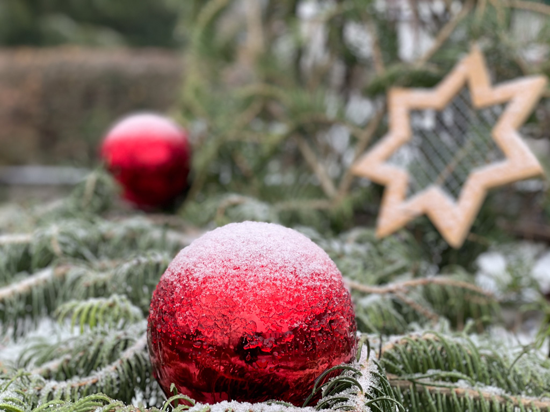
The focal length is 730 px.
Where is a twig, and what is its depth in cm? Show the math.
Position in the image: (415, 284)
Endpoints: (345, 283), (493, 295)
Apparent size = sqrt((493 - 345)^2 + (295 - 283)^2) = 148 px
Actual size: about 8.0 cm
Depth = focal length * actual size / apparent size = 730 * 8.0 / 148 = 39.5 cm
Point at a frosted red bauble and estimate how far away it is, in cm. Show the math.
Position in the image: (250, 316)
Endpoints: (147, 337), (349, 296)
Apparent size = sqrt((349 - 147)^2 + (337 - 296)^2) = 206 px
Actual size: about 8.8 cm
Depth = focal length * actual size / apparent size = 730 * 8.8 / 206 = 31.2 cm
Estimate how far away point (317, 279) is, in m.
0.319
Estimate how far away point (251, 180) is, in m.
0.580
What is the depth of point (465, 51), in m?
0.505
